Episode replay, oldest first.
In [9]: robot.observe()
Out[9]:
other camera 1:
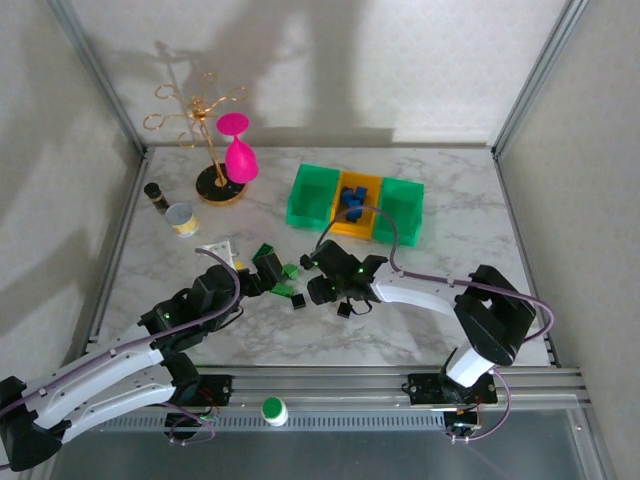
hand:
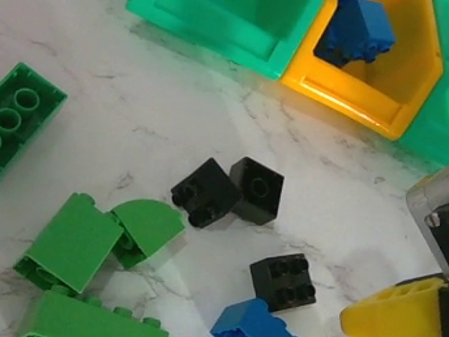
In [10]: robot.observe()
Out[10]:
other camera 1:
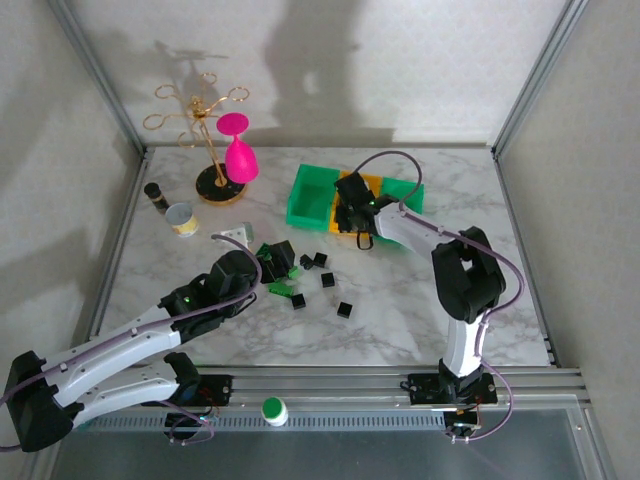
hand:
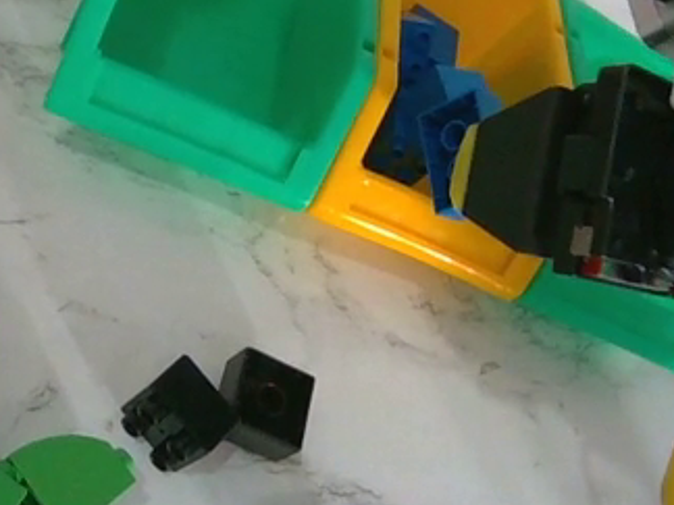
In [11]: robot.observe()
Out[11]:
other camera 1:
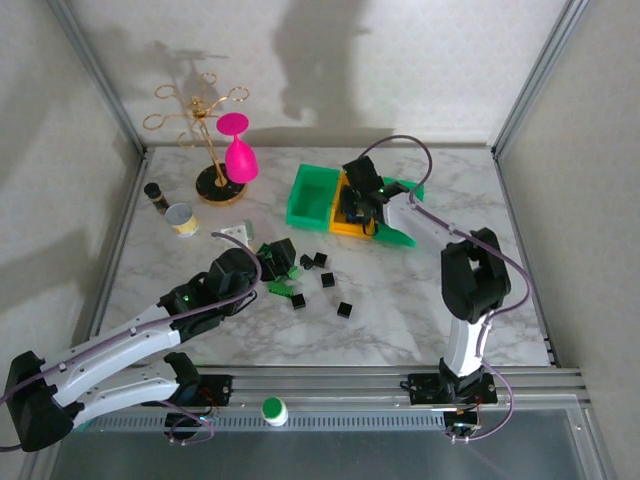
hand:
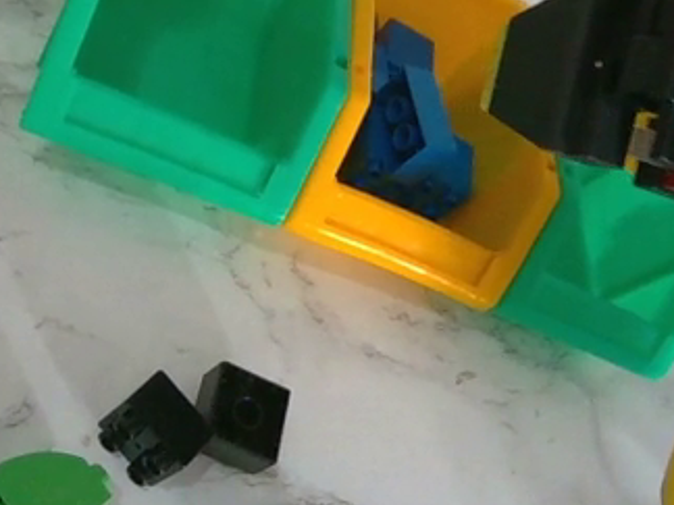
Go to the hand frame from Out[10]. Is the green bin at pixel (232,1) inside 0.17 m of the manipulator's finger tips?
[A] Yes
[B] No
[B]
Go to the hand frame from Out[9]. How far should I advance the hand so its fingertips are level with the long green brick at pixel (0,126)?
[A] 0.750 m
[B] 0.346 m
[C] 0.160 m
[C]
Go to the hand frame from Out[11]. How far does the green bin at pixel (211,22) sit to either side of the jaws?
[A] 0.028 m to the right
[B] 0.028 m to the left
[B]
